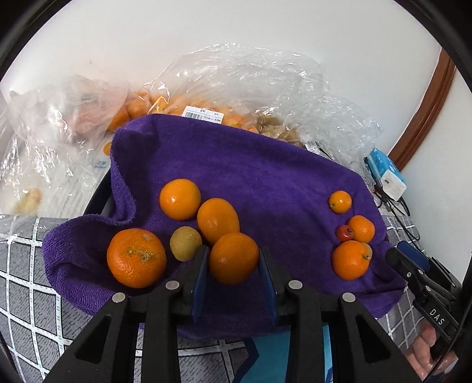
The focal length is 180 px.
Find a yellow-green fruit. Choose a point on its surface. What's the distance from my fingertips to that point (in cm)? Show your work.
Where the fingertips would meet: pixel (233, 251), depth ~ 13.1 cm
Yellow-green fruit: pixel (185, 243), depth ~ 11.7 cm
Ahead = object depth - fingertip depth = 11.7 - 13.1 = -1.4 cm
Right of the fingertips ~ -3.2 cm
Down from the fingertips ~ -0.8 cm
Distance = sqrt(ahead**2 + right**2 + down**2) = sqrt((-1.4)**2 + (-3.2)**2 + (-0.8)**2) = 3.6 cm
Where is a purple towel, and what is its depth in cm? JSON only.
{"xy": [265, 177], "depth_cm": 21.8}
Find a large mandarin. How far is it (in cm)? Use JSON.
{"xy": [136, 258], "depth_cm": 9.3}
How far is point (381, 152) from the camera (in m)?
0.39
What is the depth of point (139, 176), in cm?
14.8
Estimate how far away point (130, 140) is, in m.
0.14
